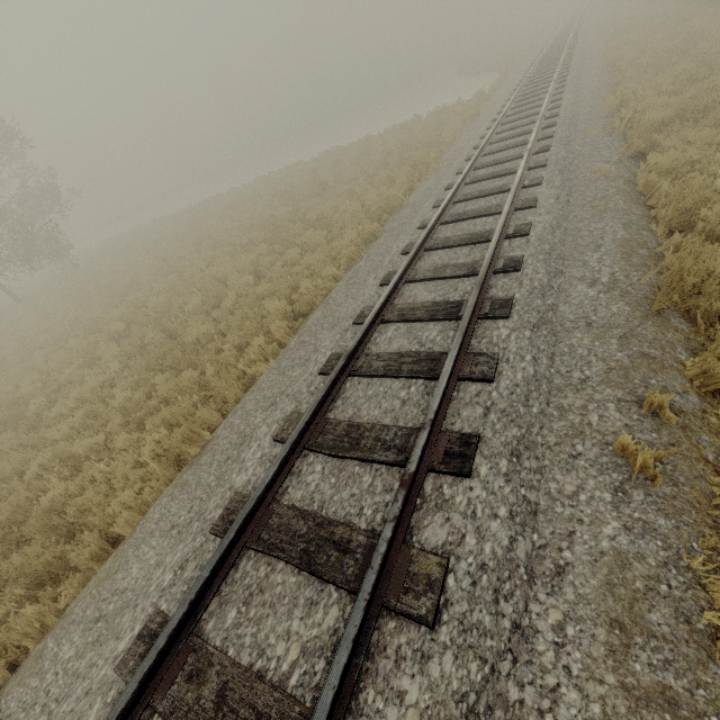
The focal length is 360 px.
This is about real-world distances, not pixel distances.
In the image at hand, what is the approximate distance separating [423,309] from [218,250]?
39.8 ft

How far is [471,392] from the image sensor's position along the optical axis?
4.09 metres

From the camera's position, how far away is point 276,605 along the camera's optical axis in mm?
3057

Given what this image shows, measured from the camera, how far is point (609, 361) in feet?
12.9

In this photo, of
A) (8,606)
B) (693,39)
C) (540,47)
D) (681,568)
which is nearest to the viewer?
(681,568)

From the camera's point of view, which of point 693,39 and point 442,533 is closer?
point 442,533

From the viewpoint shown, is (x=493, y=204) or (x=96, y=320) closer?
(x=493, y=204)

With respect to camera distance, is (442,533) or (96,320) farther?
(96,320)

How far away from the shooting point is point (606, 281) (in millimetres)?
4941

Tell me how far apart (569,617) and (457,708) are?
0.95m

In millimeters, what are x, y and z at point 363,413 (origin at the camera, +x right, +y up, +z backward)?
(49, -660, -4445)

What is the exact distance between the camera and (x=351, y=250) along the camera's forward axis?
889 centimetres

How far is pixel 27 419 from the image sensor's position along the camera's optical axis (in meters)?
8.32

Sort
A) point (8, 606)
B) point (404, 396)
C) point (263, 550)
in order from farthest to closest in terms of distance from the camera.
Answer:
point (8, 606), point (404, 396), point (263, 550)

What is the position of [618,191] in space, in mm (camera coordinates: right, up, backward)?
(4877, 3177, -6801)

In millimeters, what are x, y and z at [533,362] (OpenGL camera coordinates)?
(2014, -33, -4172)

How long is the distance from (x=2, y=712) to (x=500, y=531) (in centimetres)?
487

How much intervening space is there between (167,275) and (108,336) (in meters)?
5.09

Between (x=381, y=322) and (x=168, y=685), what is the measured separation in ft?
15.6

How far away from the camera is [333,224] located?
12.1 m

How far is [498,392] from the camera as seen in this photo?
3.96 metres

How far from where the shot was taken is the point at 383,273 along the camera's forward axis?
24.0 feet

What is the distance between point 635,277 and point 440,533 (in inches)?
174
